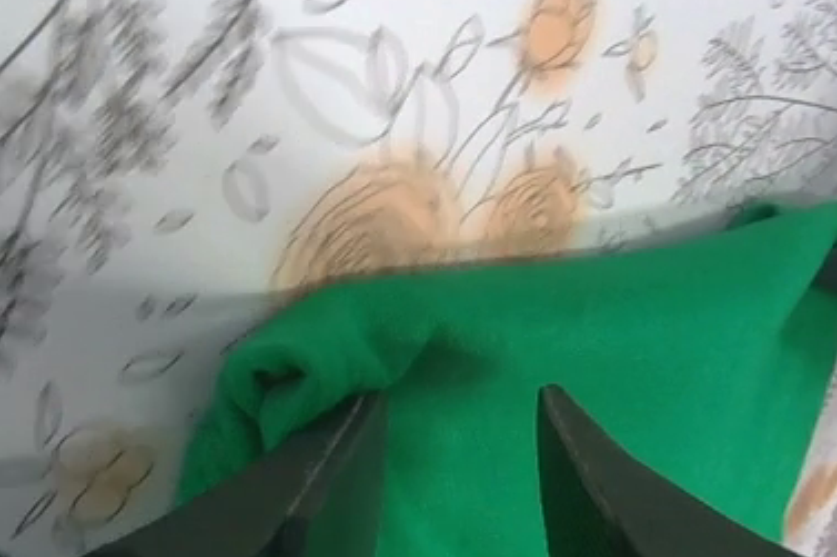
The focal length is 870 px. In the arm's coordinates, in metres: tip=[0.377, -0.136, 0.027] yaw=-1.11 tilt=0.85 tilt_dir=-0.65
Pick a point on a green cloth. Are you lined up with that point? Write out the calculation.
Green cloth: at (696, 345)
Where the gripper would land, going straight down: (431, 384)
Error right in the picture ≈ 0.080 m
Error up in the picture ≈ -0.026 m, ignoring height (the point only appears above the landing spot because of the viewpoint)
Picture right, in the arm's axes = (cos(yaw), sin(yaw)) = (cos(-1.11), sin(-1.11)) = (0.445, -0.896)
Picture up, in the arm's axes = (-sin(yaw), cos(yaw)) = (0.896, 0.445)
Move = error right × picture right + error up × picture up = 0.080 × (0.445, -0.896) + (-0.026) × (0.896, 0.445) = (0.012, -0.083) m
Target = tip + move = (0.377, -0.136) + (0.012, -0.083) = (0.389, -0.219) m
Length of the move = √(0.012² + (-0.083)²) = 0.084 m
Lined up (within 0.02 m)? 0.084 ≥ 0.02, so no
